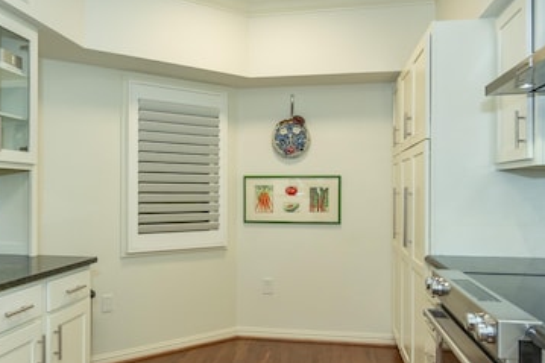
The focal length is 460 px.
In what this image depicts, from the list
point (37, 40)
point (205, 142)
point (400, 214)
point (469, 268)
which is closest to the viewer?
point (469, 268)

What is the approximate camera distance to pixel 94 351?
10.5ft

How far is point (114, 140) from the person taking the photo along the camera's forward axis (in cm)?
336

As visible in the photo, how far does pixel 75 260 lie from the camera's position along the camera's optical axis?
2.31 metres

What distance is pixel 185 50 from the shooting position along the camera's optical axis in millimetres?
3320

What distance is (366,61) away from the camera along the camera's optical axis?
11.6 ft

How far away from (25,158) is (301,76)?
212 cm

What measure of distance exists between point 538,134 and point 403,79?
4.33ft

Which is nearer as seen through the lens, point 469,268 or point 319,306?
point 469,268

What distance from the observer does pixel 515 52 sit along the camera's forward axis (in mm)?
2097

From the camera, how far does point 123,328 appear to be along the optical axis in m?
3.34

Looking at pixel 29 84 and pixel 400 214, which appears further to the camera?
pixel 400 214

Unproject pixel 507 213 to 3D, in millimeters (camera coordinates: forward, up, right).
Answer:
(2380, -162, 1162)

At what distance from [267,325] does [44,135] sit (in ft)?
7.64

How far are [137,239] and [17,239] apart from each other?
1.01 metres

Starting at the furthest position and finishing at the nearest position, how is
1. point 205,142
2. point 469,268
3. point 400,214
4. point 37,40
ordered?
point 205,142 → point 400,214 → point 37,40 → point 469,268

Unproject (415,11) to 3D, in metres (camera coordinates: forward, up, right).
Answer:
(3.52, 1.24, 1.03)

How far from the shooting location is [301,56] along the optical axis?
3.62 meters

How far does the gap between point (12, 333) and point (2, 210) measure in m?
0.95

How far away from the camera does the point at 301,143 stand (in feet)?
12.8

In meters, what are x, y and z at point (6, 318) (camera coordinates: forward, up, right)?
(1.75, -0.54, -1.05)

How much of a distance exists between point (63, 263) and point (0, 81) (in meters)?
0.98

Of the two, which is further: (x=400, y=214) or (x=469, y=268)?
(x=400, y=214)
